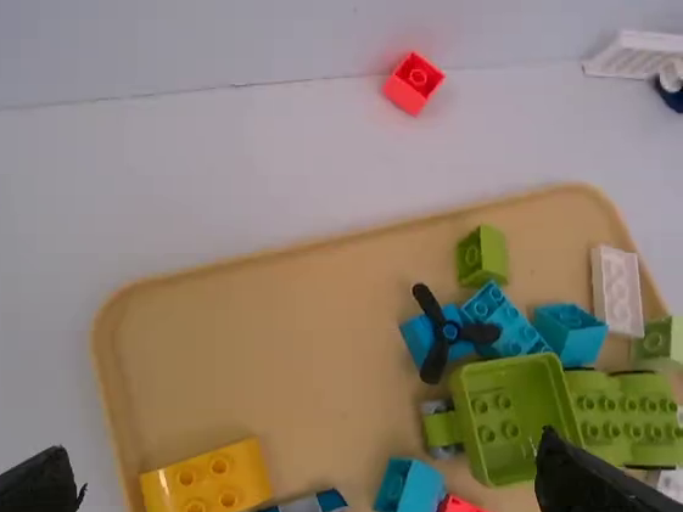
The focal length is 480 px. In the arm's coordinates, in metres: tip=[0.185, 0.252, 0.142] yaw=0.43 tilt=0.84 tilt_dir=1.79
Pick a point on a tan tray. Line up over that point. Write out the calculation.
Tan tray: pixel (270, 342)
Spot straight below the gripper: (233, 471)
Offset right in the picture ≈ 0.020 m
Offset up in the picture ≈ 0.072 m
Picture right, in the arm's axes = (cos(yaw), sin(yaw)) = (cos(0.43), sin(0.43)) = (0.909, 0.417)
Picture up, in the arm's axes = (-sin(yaw), cos(yaw)) = (-0.417, 0.909)
Move = offset right × picture right + offset up × picture up = 0.020 × (0.909, 0.417) + 0.072 × (-0.417, 0.909) = (-0.012, 0.074) m
Target = tip + move = (0.185, 0.252) + (-0.012, 0.074) = (0.173, 0.326) m
Length of the move = √((-0.012)² + 0.074²) = 0.075 m
Lined up already (within 0.02 m)? 0.075 ≥ 0.02, so no
